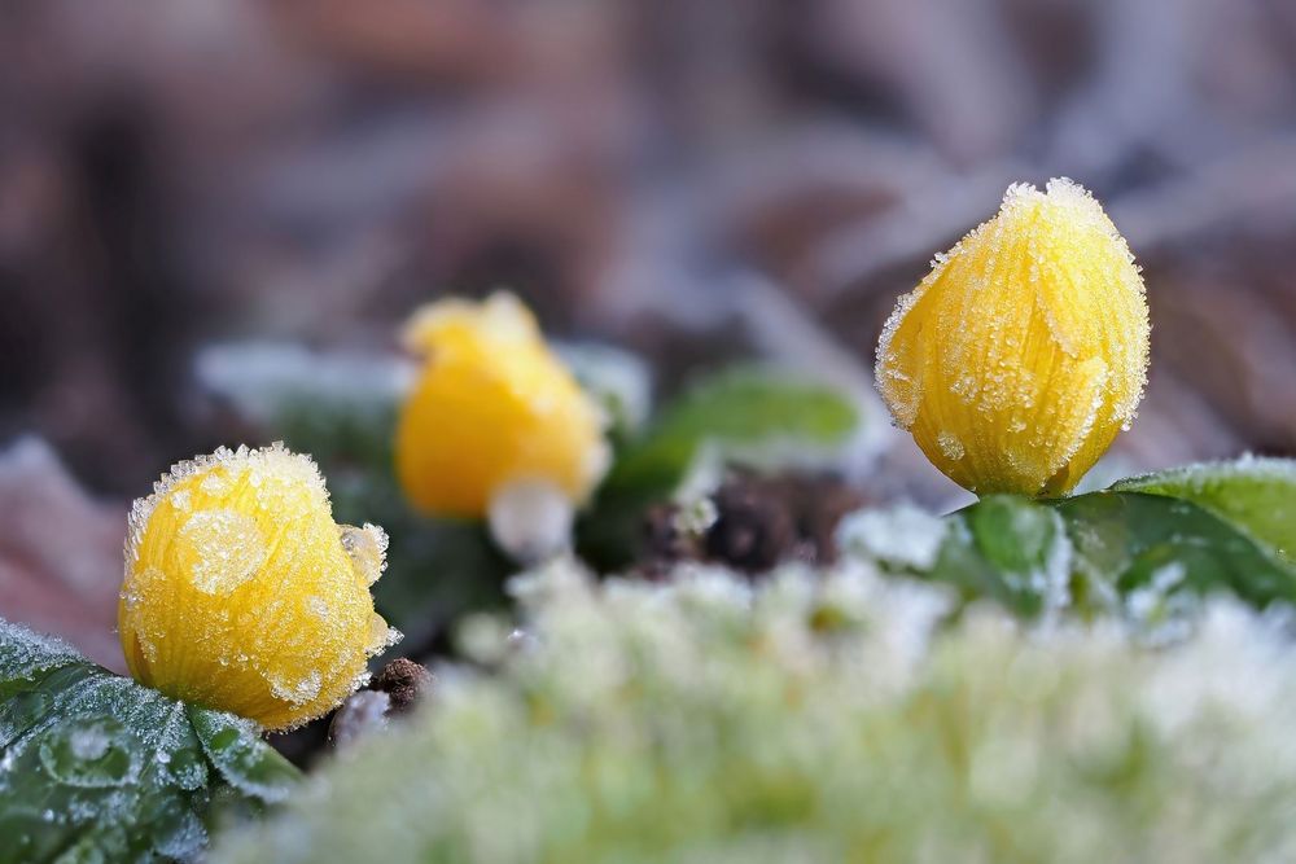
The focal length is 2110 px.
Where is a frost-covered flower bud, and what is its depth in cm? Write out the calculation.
Location: (1020, 345)
Endpoints: (960, 485), (1087, 194)
Size in the image = sqrt((1087 - 960)^2 + (485 - 194)^2) = 318 px
True size ≈ 1.9 cm
Depth = focal length * true size / size in the image = 2110 * 1.9 / 318 = 12.6 cm
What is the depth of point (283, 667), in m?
0.126
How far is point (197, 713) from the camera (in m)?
0.126
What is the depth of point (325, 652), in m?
0.126
